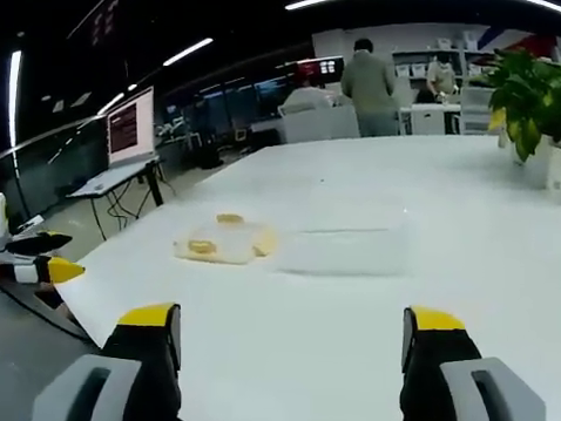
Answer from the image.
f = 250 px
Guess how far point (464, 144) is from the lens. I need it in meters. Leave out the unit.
0.745

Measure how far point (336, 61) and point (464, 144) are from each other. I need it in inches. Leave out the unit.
112.6

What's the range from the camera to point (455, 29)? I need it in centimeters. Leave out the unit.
331.7

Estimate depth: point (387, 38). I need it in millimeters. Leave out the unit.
4114

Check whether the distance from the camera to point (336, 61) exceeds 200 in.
no

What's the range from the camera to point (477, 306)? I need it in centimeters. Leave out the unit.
19.0

